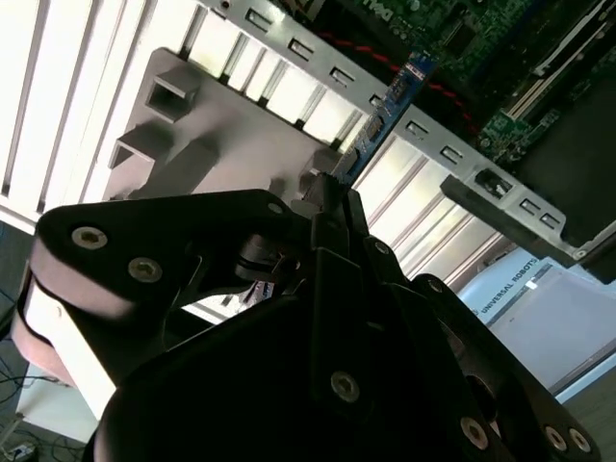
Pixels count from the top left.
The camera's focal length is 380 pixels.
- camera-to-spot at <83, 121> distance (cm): 37.4
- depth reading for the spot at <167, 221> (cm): 9.0
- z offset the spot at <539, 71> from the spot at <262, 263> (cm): 13.4
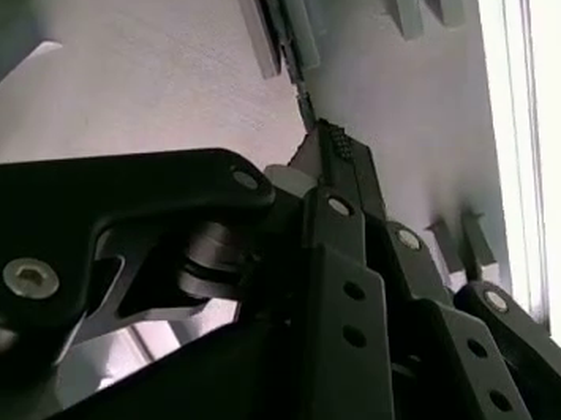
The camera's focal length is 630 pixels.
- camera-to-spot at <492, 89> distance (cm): 18.6
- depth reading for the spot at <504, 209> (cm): 21.0
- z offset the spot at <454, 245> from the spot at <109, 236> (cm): 11.4
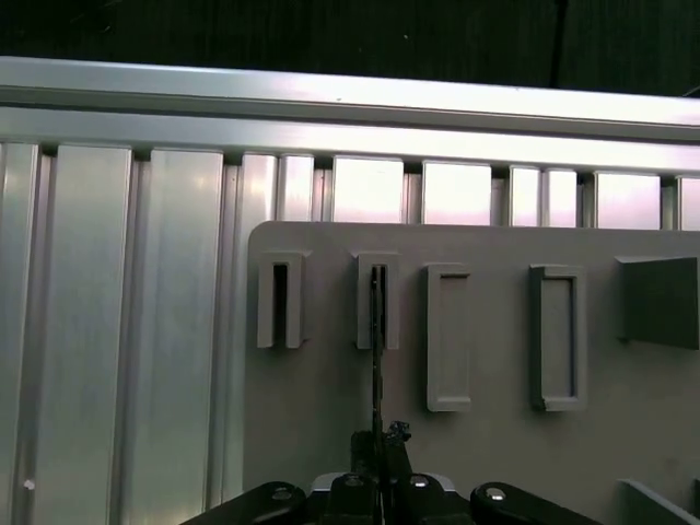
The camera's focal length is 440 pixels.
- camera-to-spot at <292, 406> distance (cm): 17.9
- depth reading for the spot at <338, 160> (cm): 18.9
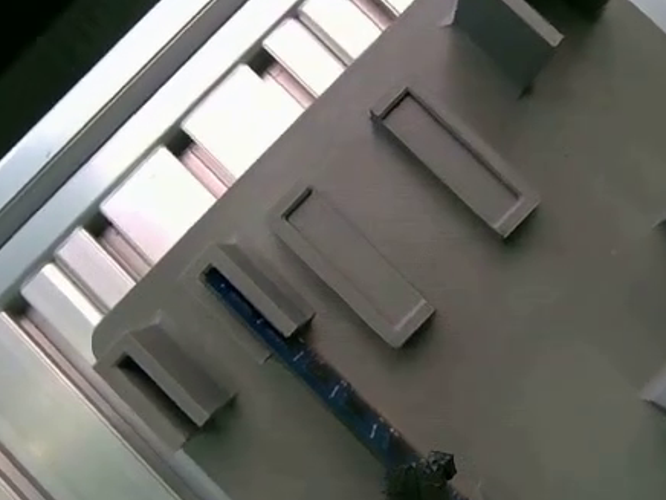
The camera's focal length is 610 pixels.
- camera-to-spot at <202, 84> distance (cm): 20.9
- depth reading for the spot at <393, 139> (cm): 19.5
